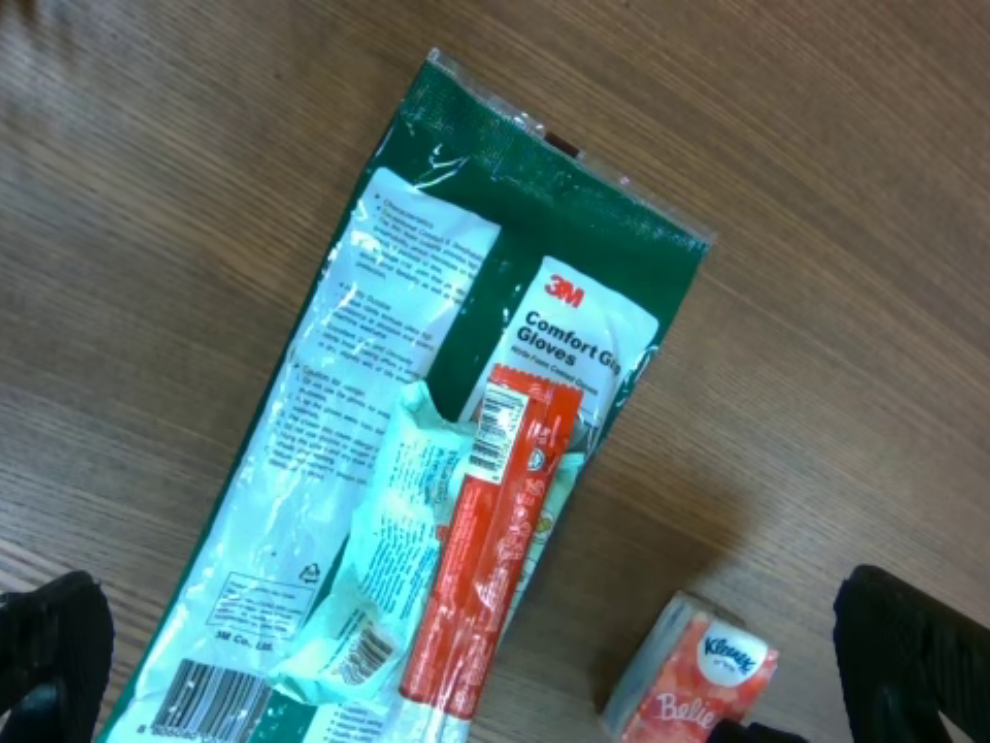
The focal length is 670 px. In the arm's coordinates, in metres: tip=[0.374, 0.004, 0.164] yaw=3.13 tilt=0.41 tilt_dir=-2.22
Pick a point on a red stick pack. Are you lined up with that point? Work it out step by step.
Red stick pack: pixel (491, 527)
Going straight down, the gripper lands at: (376, 410)
Error right in the picture ≈ 0.035 m
Error up in the picture ≈ -0.036 m
Picture right, in the arm's axes = (cos(yaw), sin(yaw)) = (cos(3.13), sin(3.13)) = (-1.000, 0.012)
Picture up, in the arm's axes = (-sin(yaw), cos(yaw)) = (-0.012, -1.000)
Move = error right × picture right + error up × picture up = 0.035 × (-1.000, 0.012) + (-0.036) × (-0.012, -1.000) = (-0.035, 0.036) m
New position = tip + move = (0.374, 0.004) + (-0.035, 0.036) = (0.339, 0.040) m
Distance to move = √((-0.035)² + 0.036²) = 0.050 m
Lined up (within 0.02 m)? 0.050 ≥ 0.02, so no
